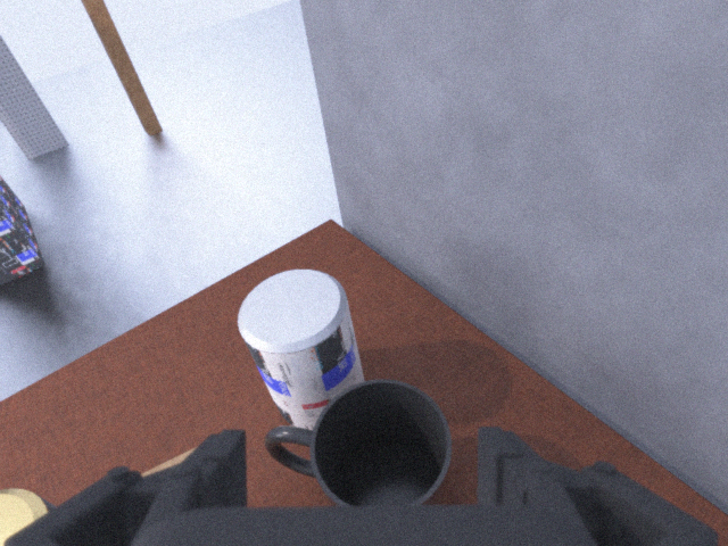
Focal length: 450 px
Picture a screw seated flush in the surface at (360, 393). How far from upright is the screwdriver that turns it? ~88°
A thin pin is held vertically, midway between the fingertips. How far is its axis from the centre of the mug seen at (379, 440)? ~5.9 cm
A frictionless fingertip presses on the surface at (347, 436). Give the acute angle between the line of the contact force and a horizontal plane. ~1°
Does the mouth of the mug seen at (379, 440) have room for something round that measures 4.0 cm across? yes
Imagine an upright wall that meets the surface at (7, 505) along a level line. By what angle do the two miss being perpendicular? ~0°
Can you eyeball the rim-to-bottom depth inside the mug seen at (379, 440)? ~8.3 cm
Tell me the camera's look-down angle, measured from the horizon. ~44°
